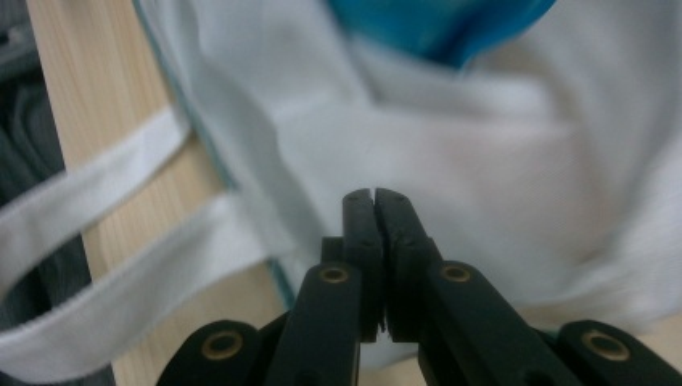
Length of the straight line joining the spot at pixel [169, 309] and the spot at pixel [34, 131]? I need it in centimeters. 22.7
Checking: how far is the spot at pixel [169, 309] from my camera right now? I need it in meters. 0.149
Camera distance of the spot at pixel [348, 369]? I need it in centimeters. 4.9
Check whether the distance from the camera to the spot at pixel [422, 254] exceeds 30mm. Yes
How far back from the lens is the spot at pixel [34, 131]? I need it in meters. 0.270
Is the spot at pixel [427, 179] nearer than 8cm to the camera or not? No
